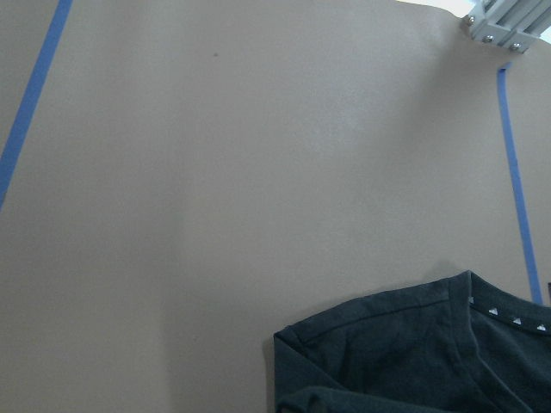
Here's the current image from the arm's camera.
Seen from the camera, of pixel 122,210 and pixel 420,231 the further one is pixel 420,231.
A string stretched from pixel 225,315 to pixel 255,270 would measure 3.5 cm.
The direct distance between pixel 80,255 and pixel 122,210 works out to 3.8 cm.
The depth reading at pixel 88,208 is 26.1 cm.
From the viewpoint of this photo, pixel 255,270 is 27.3 cm away.
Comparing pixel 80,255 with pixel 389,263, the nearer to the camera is pixel 80,255.
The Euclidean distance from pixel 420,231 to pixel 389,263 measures 4.0 cm.
